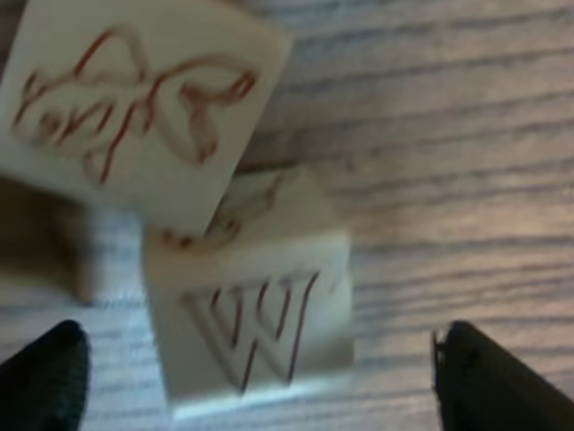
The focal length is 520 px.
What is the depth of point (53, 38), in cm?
6.0
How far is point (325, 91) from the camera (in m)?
0.10
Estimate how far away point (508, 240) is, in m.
0.12
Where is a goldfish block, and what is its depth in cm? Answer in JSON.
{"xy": [143, 70], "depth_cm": 6.3}
